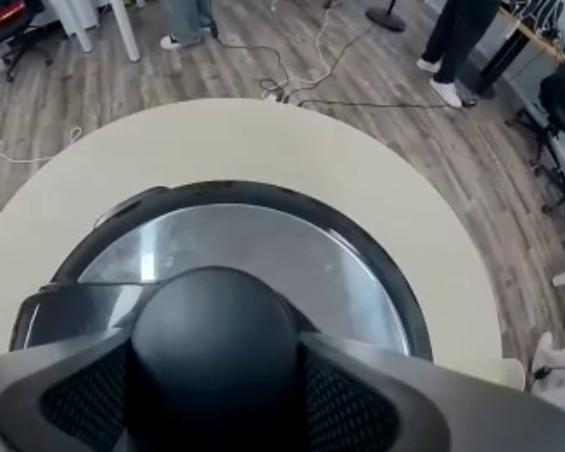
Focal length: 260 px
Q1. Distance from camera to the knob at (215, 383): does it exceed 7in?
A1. No.

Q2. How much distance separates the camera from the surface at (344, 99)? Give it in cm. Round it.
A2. Depth: 160cm.

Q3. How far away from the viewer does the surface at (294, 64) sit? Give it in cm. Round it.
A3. Maybe 165cm.

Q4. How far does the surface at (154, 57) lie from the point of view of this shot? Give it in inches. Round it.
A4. Looks like 59in.

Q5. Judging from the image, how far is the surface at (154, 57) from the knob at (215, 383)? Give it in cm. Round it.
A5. The distance is about 208cm.

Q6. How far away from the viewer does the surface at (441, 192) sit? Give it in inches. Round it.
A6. Around 59in.

